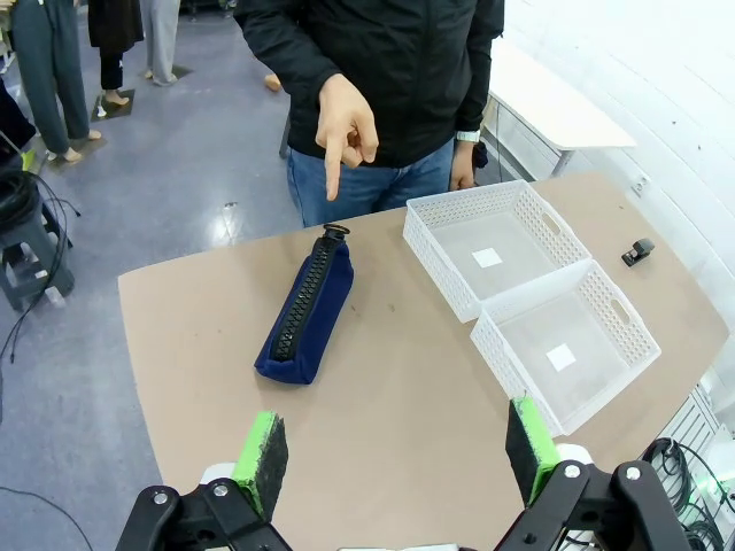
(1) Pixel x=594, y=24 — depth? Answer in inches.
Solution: 64.3
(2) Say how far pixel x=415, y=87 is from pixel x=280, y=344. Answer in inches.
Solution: 20.0
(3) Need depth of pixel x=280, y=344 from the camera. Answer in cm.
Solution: 45.6
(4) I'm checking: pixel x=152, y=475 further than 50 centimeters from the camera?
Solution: Yes
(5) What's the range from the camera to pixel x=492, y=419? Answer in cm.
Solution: 53.1
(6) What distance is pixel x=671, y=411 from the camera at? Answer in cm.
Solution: 58.5
